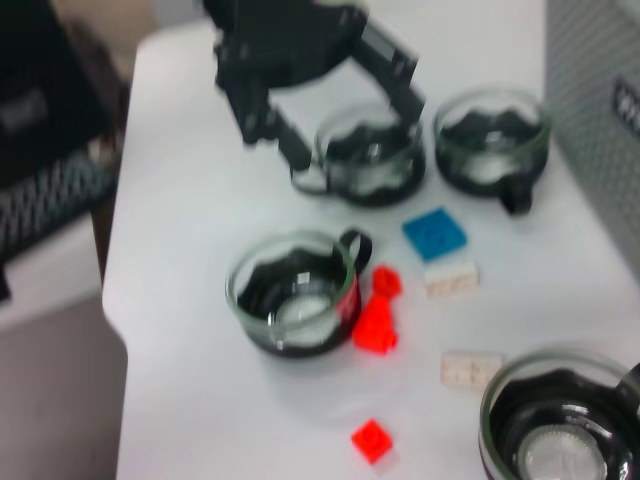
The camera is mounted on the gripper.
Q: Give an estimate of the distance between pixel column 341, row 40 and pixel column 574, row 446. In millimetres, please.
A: 243
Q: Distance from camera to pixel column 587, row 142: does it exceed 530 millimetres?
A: no
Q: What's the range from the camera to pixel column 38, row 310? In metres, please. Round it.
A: 0.74
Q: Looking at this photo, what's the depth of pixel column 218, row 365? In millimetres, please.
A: 368
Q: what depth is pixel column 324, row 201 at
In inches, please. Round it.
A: 17
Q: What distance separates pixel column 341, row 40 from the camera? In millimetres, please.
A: 342
